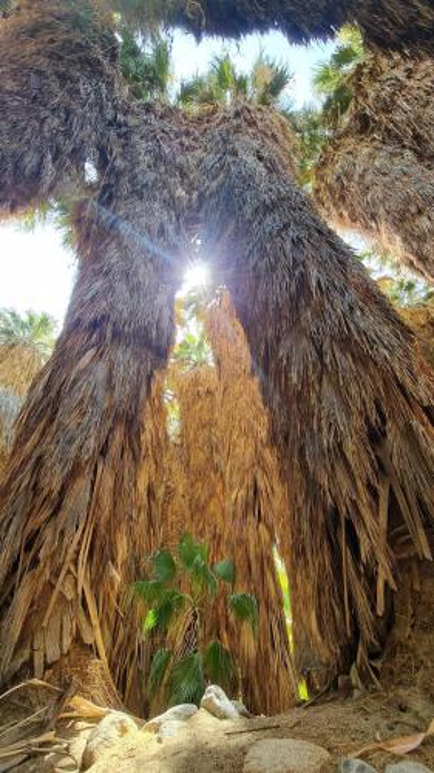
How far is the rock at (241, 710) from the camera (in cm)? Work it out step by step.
Opposite edges: (234, 699), (248, 718)
True size ≈ 11.6 cm
Size in the image = √((248 − 234)² + (718 − 699)²) = 24 px
Focal length ≈ 520 px
Depth = focal length × true size ÷ size in the image = 520 × 11.6 ÷ 24 = 251.3 cm
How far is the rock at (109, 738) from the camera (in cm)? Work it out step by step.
Opposite edges: (80, 768), (136, 723)
True size ≈ 28.3 cm
Size in the image = √((136 − 80)² + (768 − 723)²) = 72 px
Depth = focal length × true size ÷ size in the image = 520 × 28.3 ÷ 72 = 204.4 cm
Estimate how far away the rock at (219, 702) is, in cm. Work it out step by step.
Opposite edges: (204, 692), (239, 717)
True size ≈ 18.9 cm
Size in the image = √((239 − 204)² + (717 − 692)²) = 43 px
Depth = focal length × true size ÷ size in the image = 520 × 18.9 ÷ 43 = 228.6 cm
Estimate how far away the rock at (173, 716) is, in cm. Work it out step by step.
Opposite edges: (143, 730), (196, 705)
True size ≈ 25.1 cm
Size in the image = √((196 − 143)² + (730 − 705)²) = 59 px
Depth = focal length × true size ÷ size in the image = 520 × 25.1 ÷ 59 = 221.2 cm
